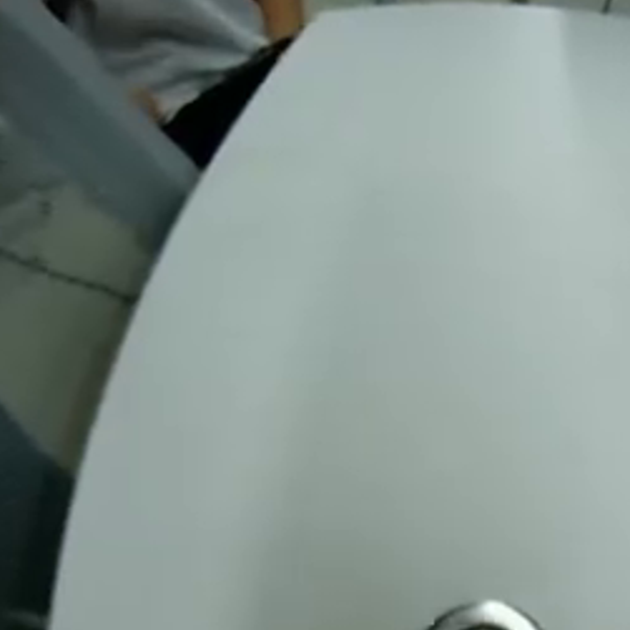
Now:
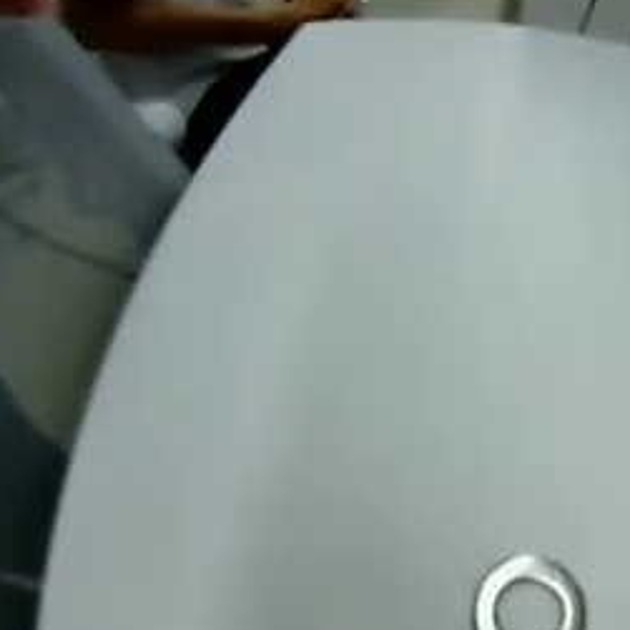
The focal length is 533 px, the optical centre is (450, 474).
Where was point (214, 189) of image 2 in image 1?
[221, 192]
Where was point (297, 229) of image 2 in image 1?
[319, 230]
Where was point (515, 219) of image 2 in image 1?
[573, 211]
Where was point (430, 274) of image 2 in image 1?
[480, 277]
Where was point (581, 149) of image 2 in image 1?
out of view
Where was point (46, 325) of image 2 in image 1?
[41, 351]
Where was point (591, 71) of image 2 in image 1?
[629, 53]
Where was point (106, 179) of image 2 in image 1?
[101, 186]
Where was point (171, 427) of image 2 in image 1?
[179, 472]
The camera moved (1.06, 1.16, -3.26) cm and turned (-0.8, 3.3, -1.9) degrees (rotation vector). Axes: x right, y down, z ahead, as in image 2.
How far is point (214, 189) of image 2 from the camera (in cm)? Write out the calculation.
In image 1: (221, 192)
Lens distortion: too large to triangulate
Depth ≈ 22.4 cm
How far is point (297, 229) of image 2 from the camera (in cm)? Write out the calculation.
In image 1: (319, 230)
Lens distortion: too large to triangulate
Depth ≈ 21.2 cm
